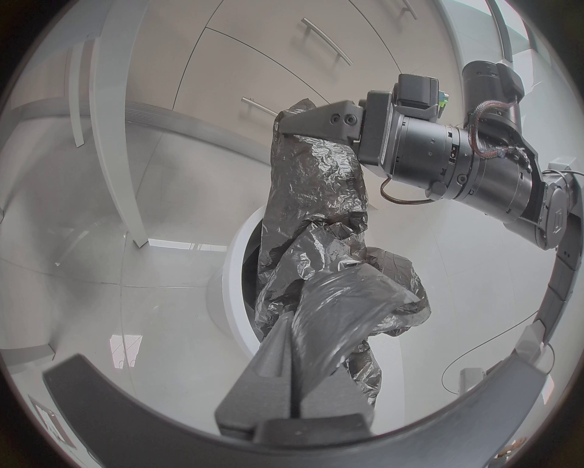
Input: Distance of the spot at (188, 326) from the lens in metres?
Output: ~0.255 m
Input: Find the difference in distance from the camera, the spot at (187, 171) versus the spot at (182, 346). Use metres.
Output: ~0.151 m
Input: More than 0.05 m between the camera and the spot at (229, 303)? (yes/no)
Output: Yes
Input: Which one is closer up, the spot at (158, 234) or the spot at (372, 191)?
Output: The spot at (158, 234)
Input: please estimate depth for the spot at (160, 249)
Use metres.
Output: ~0.277 m
